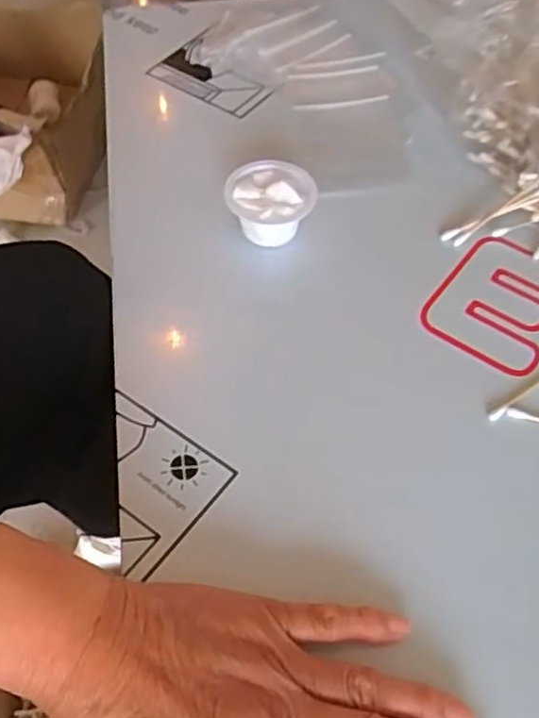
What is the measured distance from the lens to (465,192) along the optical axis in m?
0.455

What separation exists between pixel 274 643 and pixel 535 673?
0.114 metres

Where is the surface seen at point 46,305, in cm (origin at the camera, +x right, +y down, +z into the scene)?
(-13.0, -3.1, 39.6)

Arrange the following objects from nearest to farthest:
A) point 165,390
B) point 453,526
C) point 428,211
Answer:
point 453,526 → point 165,390 → point 428,211

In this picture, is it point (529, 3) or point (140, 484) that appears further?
point (529, 3)

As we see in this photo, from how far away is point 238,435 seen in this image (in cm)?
35.8

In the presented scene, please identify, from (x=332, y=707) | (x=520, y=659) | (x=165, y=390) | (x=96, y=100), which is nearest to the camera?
(x=332, y=707)

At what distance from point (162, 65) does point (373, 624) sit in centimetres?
42.9

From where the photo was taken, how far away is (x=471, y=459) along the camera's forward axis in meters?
0.351

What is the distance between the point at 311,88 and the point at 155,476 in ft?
1.075

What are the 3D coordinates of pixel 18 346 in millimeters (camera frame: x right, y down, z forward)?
(-148, -7, 400)

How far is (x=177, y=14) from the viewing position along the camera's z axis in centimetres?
57.4

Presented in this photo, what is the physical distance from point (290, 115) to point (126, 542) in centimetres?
32.9

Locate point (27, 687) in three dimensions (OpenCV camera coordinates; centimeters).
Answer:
(-8.8, 11.9, 23.8)

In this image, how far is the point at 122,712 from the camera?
0.239 metres

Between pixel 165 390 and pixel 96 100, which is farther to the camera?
pixel 96 100

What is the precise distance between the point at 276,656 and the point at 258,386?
151mm

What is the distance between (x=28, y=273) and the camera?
38.7 centimetres

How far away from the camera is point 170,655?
0.256 meters

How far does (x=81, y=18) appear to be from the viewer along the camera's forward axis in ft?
3.965

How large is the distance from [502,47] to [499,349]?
21.7 centimetres

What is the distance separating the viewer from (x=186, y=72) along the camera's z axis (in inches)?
20.93
